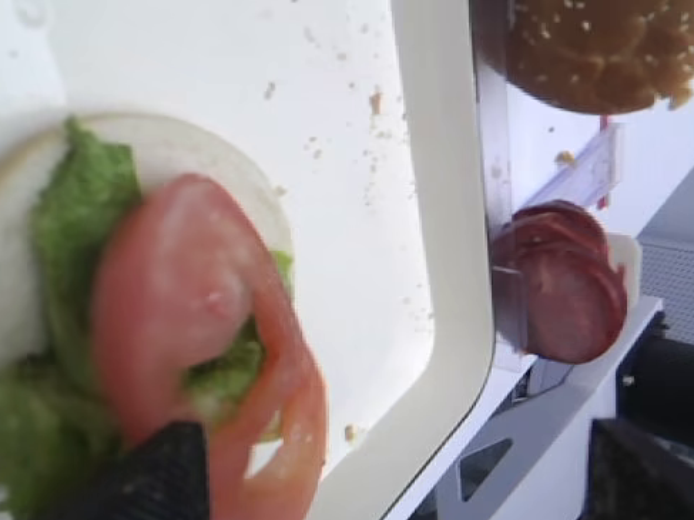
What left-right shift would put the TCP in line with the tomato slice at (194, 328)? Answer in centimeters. Left 4.1 centimeters
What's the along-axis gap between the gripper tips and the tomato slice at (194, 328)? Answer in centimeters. Approximately 2.7 centimeters
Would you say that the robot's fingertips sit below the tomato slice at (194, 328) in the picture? Yes
